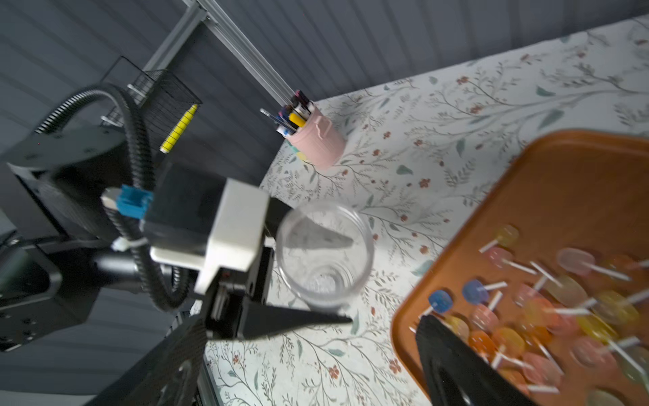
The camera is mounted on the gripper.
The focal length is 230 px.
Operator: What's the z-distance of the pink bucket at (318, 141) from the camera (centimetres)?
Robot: The camera is 48.2 cm from the pink bucket at (318, 141).
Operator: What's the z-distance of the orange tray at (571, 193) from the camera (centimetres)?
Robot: The camera is 23.3 cm from the orange tray at (571, 193).
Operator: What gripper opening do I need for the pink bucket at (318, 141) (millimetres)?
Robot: Something like 106 mm.
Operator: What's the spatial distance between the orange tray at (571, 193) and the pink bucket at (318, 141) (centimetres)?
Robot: Around 37.3 cm, point to point.
